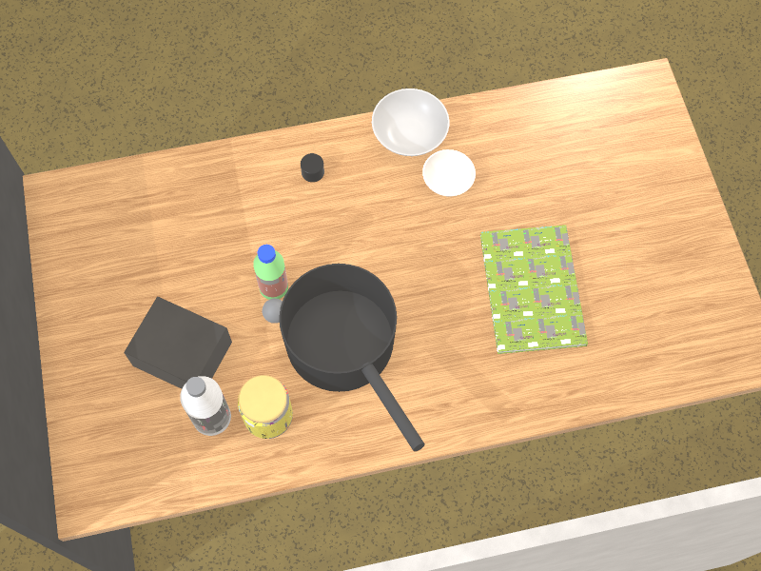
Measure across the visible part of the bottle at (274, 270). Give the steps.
Actual span ≈ 5.1 cm
Endpoints: (256, 274), (285, 269)
Apparent span = √((285 - 256)² + (274 - 269)²) = 29 px
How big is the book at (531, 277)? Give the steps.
Actual span ≈ 23.8 cm
Endpoints: (524, 228), (542, 350)
Apparent span = √((542 - 524)² + (350 - 228)²) = 123 px
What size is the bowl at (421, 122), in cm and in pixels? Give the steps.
Actual span ≈ 14.8 cm
Endpoints: (372, 122), (448, 122)
Apparent span = 448 - 372 = 76 px
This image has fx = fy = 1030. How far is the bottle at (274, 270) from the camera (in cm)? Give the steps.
Depth = focal length × actual span / apparent span = 1030 × 5.1 / 29 = 181.1 cm
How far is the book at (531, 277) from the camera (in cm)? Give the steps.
Depth = focal length × actual span / apparent span = 1030 × 23.8 / 123 = 199.3 cm
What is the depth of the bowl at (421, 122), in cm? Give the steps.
Depth = focal length × actual span / apparent span = 1030 × 14.8 / 76 = 200.6 cm
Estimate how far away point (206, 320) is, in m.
1.779
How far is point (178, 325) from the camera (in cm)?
177.5
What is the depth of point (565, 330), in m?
1.847
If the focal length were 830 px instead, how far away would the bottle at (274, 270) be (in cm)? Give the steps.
Depth = focal length × actual span / apparent span = 830 × 5.1 / 29 = 146.0 cm
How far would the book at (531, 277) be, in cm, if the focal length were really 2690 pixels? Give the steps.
Depth = focal length × actual span / apparent span = 2690 × 23.8 / 123 = 520.5 cm
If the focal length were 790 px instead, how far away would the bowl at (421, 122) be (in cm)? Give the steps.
Depth = focal length × actual span / apparent span = 790 × 14.8 / 76 = 153.8 cm
